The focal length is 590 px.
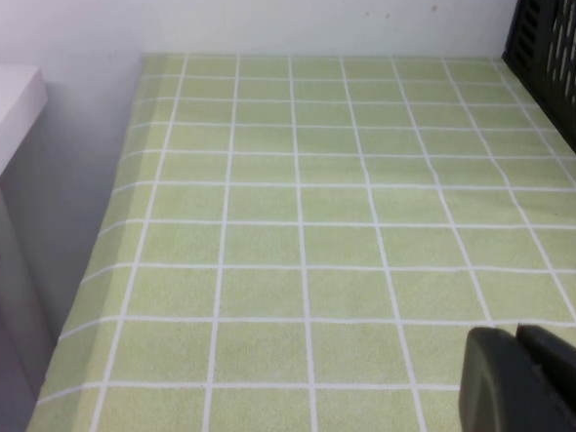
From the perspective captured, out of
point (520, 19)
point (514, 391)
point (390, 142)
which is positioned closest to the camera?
point (514, 391)

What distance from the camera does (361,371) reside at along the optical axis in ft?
0.940

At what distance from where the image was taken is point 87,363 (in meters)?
0.286

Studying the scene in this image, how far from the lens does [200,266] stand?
1.113 feet

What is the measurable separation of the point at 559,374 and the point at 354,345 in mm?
208

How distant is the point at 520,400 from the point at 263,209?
0.303 metres

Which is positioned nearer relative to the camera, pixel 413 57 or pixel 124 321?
pixel 124 321

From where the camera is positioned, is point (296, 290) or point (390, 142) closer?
point (296, 290)

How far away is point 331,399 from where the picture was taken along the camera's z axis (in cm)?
27.4

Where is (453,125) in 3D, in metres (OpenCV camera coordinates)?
(0.132, -0.072, 0.477)

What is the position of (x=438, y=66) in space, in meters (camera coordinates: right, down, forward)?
(0.142, -0.141, 0.563)

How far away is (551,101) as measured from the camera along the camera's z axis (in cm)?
49.2

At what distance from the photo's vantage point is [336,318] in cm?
31.3

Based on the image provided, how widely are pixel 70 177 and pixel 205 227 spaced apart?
1.078ft

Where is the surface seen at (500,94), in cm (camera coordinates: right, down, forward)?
(18.5, -10.6, 52.3)

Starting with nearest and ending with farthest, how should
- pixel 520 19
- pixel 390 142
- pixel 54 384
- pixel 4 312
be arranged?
pixel 54 384 < pixel 390 142 < pixel 520 19 < pixel 4 312

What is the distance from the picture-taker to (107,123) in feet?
1.967

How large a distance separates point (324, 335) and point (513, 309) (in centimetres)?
10.5

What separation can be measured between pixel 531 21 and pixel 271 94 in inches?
9.30

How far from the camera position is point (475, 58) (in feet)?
1.898

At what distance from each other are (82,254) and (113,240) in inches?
14.58

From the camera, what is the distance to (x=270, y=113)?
481mm
